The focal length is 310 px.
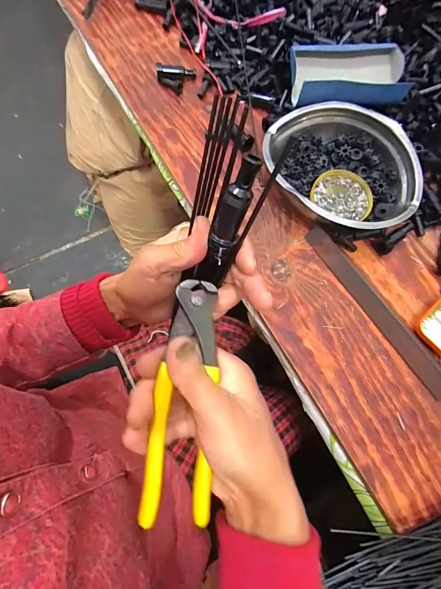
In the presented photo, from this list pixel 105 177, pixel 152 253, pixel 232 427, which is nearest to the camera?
pixel 232 427

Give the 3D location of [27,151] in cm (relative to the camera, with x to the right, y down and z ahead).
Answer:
(-93.4, -69.5, 150.5)

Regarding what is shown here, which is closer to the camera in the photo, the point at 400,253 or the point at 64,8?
the point at 400,253

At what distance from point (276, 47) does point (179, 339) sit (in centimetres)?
56.9

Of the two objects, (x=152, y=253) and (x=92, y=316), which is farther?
(x=92, y=316)

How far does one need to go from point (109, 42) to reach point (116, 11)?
3.90 inches

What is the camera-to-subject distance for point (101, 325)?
0.947ft

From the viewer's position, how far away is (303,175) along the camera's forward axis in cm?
46.0

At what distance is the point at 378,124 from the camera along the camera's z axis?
45.2cm

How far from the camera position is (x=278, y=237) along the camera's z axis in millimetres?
448

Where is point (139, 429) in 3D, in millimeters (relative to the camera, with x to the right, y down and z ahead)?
(-51, 85, 196)

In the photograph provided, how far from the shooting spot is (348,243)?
43.5cm

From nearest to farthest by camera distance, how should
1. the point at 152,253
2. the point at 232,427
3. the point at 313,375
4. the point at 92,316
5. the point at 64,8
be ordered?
the point at 232,427
the point at 152,253
the point at 92,316
the point at 313,375
the point at 64,8

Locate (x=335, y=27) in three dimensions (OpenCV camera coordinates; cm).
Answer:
(18.8, -43.6, 50.7)

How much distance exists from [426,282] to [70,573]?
49.6 centimetres

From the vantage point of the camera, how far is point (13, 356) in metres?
0.30

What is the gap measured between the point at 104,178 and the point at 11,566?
3.456 ft

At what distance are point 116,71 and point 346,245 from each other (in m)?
0.50

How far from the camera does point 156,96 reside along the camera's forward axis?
0.53 m

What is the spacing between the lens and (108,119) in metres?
0.84

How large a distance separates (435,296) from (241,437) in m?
0.39

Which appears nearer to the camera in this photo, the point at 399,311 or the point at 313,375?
the point at 313,375

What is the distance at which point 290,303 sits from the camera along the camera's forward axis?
414mm
